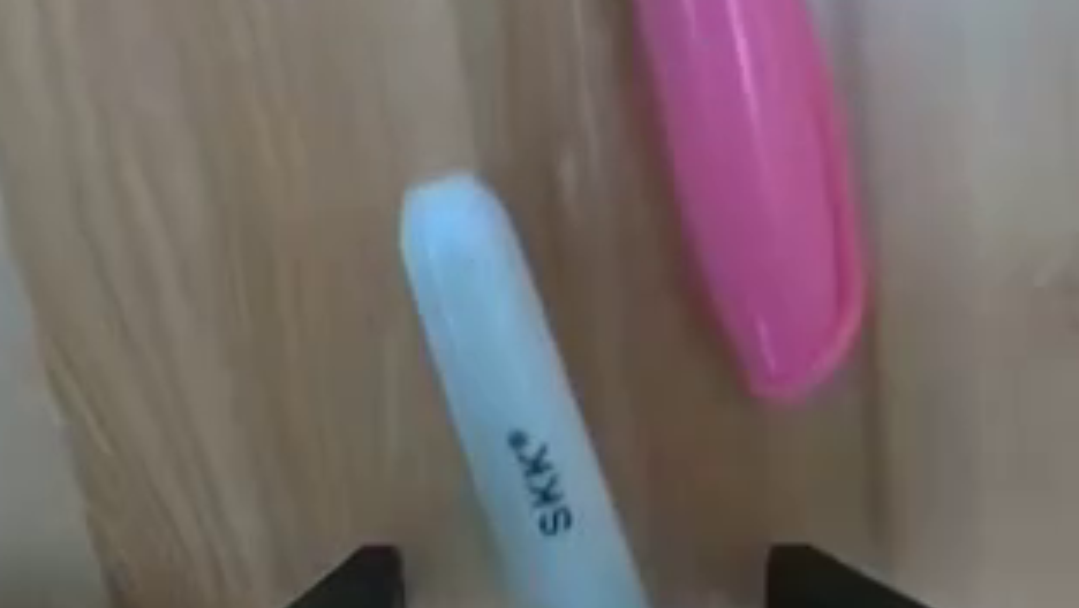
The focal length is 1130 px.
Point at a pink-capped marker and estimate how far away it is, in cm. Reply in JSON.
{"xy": [724, 15], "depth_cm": 8.7}
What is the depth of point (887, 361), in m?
0.103
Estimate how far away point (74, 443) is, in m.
0.106
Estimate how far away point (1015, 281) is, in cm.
10.1
